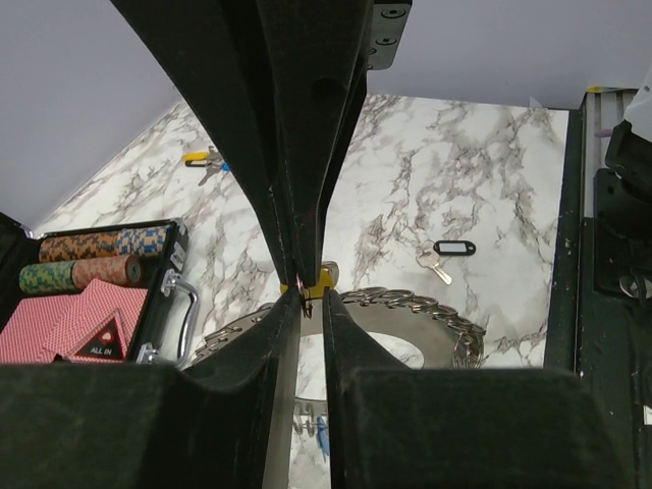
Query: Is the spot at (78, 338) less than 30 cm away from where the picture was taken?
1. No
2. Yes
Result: 1
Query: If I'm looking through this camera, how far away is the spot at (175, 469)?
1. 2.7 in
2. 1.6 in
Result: 2
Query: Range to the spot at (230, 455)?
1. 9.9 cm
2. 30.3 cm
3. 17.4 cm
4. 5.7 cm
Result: 4
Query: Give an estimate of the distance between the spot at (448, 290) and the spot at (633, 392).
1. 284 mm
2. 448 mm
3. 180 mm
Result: 3
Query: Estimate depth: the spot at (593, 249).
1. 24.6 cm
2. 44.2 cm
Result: 2
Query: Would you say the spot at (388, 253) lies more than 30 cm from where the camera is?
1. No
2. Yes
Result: 2
